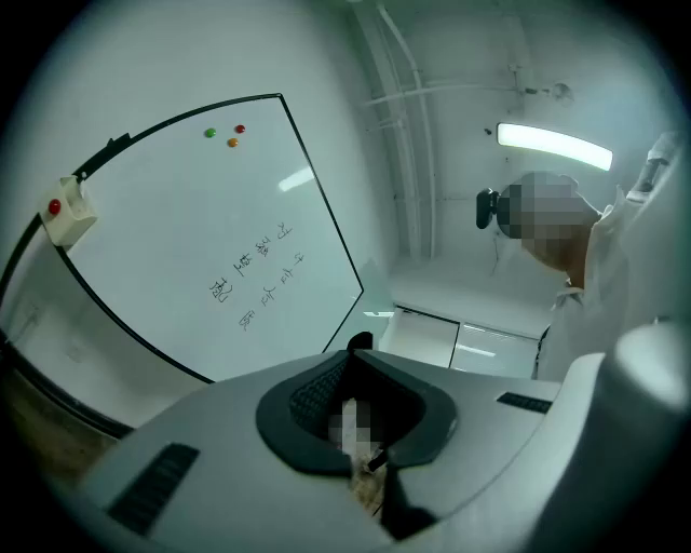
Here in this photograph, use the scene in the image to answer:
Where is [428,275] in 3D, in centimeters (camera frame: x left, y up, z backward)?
(-131.0, -2.6, -254.4)

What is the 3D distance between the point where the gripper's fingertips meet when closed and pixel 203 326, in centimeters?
56.7

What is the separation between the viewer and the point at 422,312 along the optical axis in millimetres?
2154

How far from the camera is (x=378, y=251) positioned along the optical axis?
88.40 inches

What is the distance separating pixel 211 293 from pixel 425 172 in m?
2.526

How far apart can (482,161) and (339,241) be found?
7.031 ft

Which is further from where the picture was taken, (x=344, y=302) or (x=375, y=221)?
(x=375, y=221)

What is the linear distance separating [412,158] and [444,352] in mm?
2997

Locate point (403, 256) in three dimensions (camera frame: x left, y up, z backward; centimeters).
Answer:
(-102.6, 33.7, -297.8)

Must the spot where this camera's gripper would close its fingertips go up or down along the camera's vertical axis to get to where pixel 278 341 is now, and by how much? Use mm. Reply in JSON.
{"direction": "down", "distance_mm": 242}

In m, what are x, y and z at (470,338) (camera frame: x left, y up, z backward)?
(-1.580, -0.839, -1.761)

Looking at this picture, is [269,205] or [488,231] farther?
[488,231]

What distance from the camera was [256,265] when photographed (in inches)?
21.21

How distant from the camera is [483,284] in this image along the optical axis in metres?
2.125

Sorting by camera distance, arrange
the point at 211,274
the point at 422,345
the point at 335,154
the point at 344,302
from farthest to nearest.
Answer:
1. the point at 422,345
2. the point at 335,154
3. the point at 344,302
4. the point at 211,274

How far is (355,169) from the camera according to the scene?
1.461 m

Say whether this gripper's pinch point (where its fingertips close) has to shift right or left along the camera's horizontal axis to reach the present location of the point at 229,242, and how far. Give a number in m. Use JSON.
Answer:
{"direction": "left", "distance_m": 0.389}

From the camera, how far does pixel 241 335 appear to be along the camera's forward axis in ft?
1.691

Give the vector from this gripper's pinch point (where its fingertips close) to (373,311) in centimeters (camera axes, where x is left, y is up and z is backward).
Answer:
(-27.9, -38.8, -178.2)

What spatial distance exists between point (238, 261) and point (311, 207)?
39.0 centimetres

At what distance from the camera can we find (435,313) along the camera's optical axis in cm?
205.3

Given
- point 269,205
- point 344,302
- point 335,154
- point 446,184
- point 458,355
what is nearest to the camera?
point 269,205

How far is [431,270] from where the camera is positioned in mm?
2587

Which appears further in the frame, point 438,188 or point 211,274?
point 438,188

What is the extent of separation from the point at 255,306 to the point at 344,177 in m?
1.311

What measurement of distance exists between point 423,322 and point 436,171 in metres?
2.603

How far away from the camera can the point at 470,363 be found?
5.248 feet
